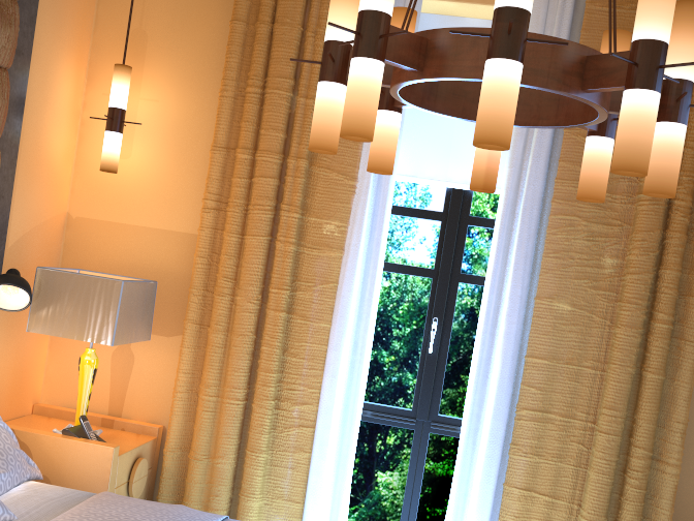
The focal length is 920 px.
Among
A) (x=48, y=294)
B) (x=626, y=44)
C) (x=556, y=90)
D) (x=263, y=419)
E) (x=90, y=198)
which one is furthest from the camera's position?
(x=90, y=198)

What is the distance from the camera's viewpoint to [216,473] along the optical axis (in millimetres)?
4419

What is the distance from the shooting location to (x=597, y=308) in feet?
14.2

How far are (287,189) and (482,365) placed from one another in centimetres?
127

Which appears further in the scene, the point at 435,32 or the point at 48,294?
the point at 48,294

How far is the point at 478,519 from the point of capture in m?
4.31

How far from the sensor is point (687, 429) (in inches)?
172

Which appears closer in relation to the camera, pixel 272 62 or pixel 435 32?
pixel 435 32

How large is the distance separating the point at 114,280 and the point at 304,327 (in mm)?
960

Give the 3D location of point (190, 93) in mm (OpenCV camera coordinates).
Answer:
(-806, -857, 4731)

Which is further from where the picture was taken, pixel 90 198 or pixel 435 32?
pixel 90 198

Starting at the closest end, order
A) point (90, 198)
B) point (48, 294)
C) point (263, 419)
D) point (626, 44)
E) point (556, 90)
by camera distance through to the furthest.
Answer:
point (556, 90), point (626, 44), point (48, 294), point (263, 419), point (90, 198)

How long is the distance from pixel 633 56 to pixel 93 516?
2326 mm

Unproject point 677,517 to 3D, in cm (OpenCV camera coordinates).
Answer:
(157, 122, 437)

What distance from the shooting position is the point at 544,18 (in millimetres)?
4422

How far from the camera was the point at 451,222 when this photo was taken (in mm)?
4775

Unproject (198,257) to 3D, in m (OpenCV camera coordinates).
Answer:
(-0.73, -0.01, 4.49)

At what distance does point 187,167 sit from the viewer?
4.72m

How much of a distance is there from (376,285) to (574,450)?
3.99ft

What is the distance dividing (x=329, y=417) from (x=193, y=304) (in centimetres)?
87

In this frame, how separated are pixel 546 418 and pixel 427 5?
2125 mm

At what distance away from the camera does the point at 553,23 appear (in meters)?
4.40

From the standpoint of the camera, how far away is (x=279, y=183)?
14.7 ft
